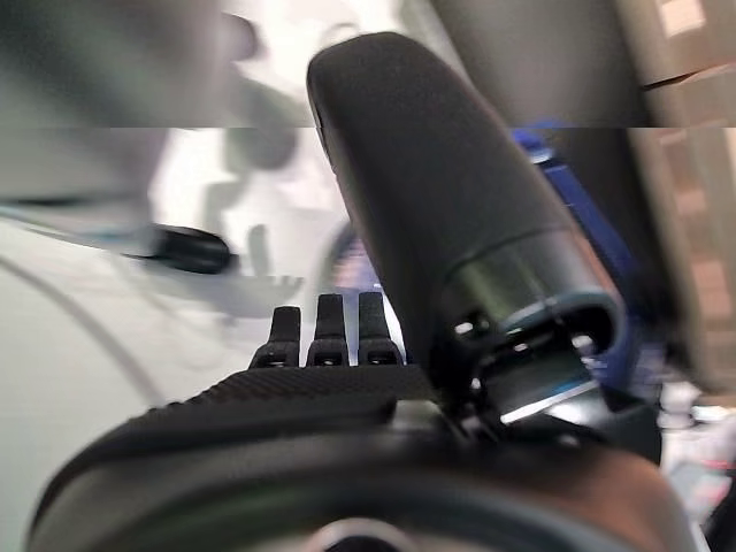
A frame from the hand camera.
From the lens, the spot at (646, 116) is about 0.383 m away.
Depth comparison of the spot at (644, 82) and the spot at (330, 253): the farther is the spot at (330, 253).
The spot at (465, 40) sits 0.587 m from the camera.
From the viewpoint of this photo, the spot at (675, 76) is 0.332 m away.
